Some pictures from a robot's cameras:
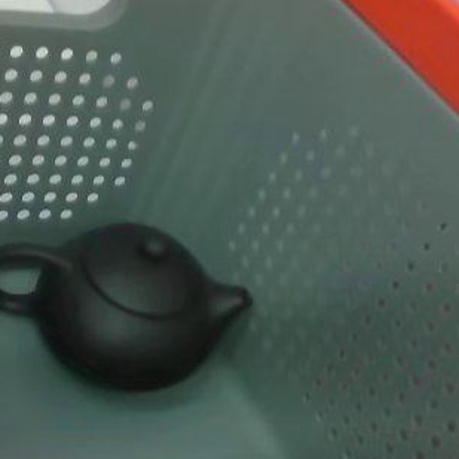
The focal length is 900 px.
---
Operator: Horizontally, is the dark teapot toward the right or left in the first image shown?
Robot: left
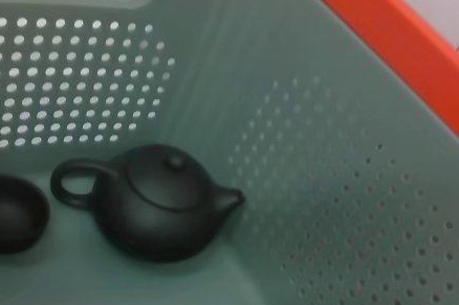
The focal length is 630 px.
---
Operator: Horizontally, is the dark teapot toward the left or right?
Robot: left
